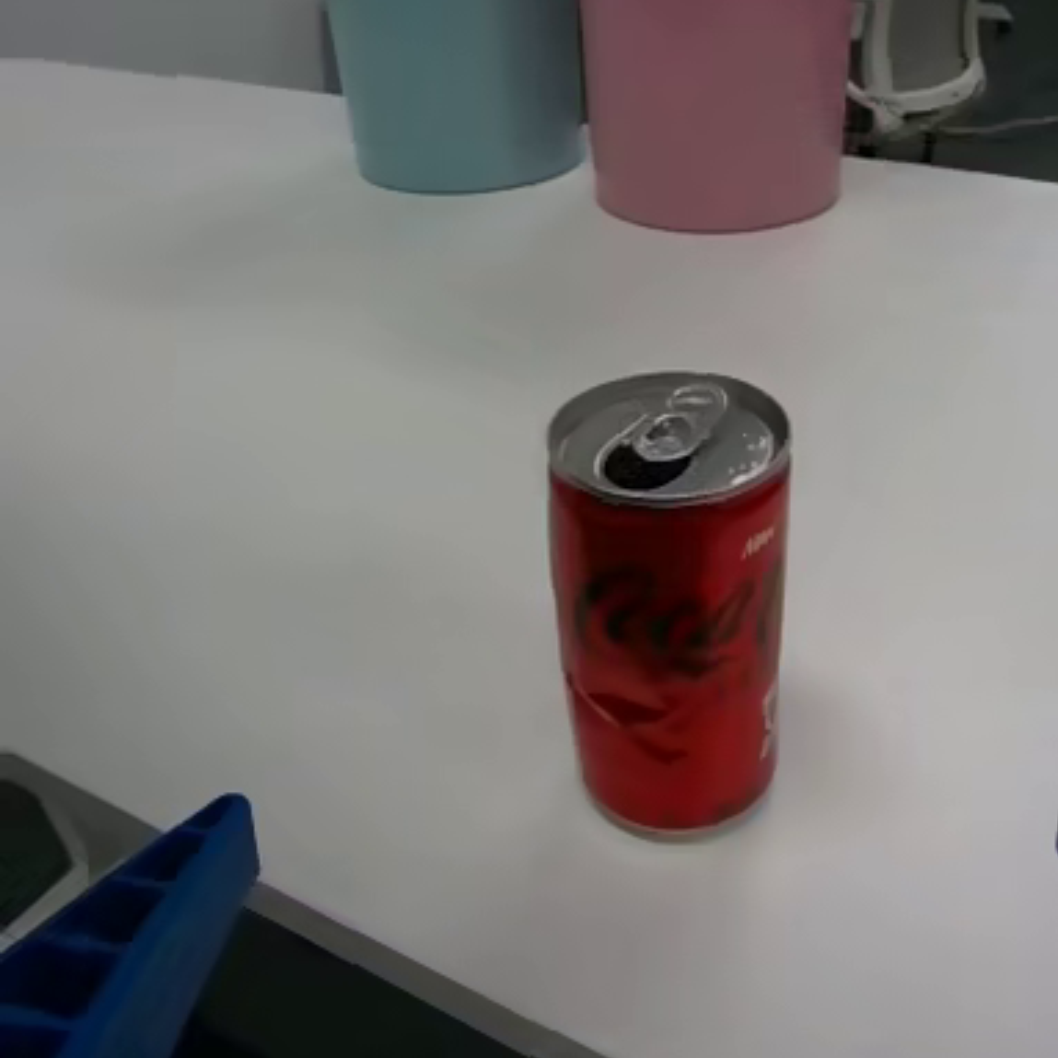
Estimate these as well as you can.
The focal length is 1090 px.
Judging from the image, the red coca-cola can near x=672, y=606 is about 4.4 in long.
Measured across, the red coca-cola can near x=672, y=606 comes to 2.0 in.
